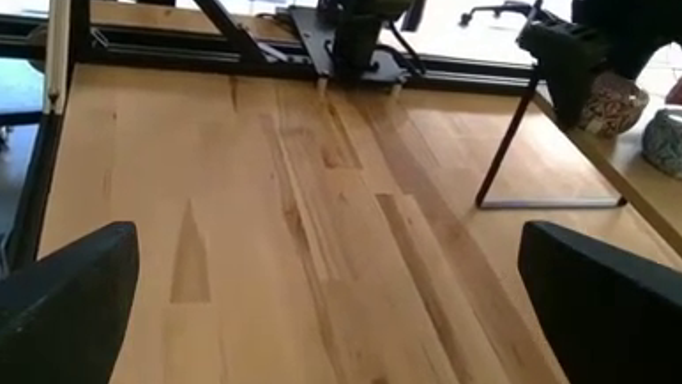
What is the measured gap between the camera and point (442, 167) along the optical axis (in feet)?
2.230

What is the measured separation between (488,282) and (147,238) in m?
0.313

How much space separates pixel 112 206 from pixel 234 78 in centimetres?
27.1

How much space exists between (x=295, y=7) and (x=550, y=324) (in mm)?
830

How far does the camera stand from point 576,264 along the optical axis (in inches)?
3.73

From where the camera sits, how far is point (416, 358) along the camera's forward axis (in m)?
0.468

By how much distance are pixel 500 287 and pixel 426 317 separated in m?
0.094

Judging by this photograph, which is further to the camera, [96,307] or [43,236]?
[43,236]

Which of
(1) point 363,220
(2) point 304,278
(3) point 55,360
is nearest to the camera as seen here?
(3) point 55,360

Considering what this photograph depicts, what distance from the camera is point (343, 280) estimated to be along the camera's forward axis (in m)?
0.507

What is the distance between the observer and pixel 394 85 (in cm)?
77.7

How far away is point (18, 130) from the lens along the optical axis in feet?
5.655

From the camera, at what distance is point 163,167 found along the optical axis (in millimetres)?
554

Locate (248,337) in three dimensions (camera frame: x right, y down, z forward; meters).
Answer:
(-0.071, 0.109, 0.438)

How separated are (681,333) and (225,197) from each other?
1.619ft

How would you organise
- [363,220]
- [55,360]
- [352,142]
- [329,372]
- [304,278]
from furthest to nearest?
[352,142] > [363,220] > [304,278] > [329,372] > [55,360]

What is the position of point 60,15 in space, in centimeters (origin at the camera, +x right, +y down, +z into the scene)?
(-30.3, -19.0, 57.6)

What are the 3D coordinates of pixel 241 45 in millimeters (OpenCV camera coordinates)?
(-125, -183, 693)

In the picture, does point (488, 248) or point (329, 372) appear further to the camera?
point (488, 248)

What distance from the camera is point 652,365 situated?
81 millimetres

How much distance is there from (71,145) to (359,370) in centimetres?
34.4

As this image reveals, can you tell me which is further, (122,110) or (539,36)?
(122,110)

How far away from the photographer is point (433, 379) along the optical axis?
45.7 centimetres
